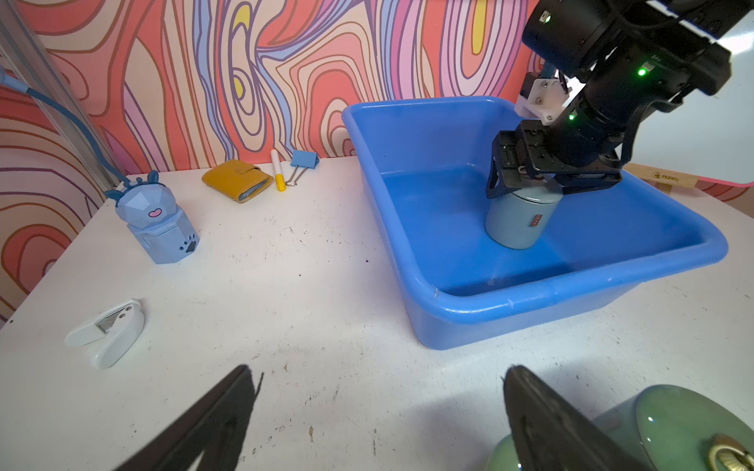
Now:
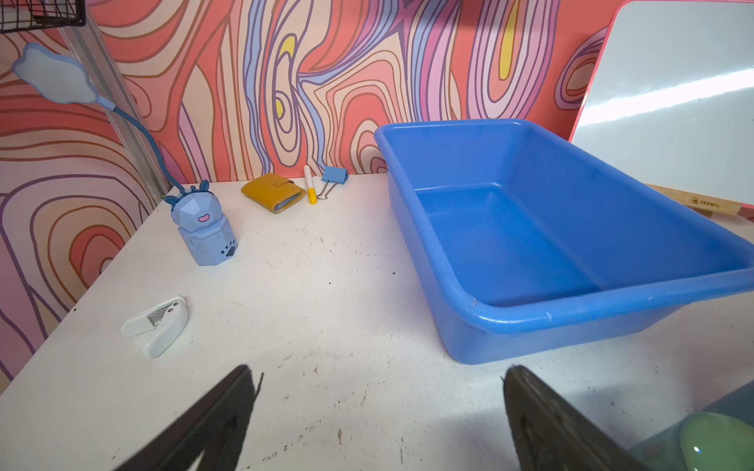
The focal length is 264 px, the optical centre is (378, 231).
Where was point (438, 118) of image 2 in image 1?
[411, 96]
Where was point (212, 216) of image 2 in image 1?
[165, 211]
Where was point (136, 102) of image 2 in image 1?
[69, 82]
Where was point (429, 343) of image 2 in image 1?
[402, 331]
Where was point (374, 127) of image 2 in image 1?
[343, 107]
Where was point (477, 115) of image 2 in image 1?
[451, 93]
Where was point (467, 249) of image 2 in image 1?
[441, 232]
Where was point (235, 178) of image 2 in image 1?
[195, 166]
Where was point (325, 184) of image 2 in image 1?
[295, 169]
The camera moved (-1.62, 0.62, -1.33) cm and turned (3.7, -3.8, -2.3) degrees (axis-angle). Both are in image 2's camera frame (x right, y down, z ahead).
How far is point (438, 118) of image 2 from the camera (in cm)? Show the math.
Same point in image 1: (411, 96)
Lens distortion: small, but non-square pixels can throw off triangulation
Depth ≈ 59.7 cm
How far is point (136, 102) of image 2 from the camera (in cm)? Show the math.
Same point in image 1: (69, 82)
Lens distortion: small, but non-square pixels can throw off triangulation
Depth ≈ 48.6 cm
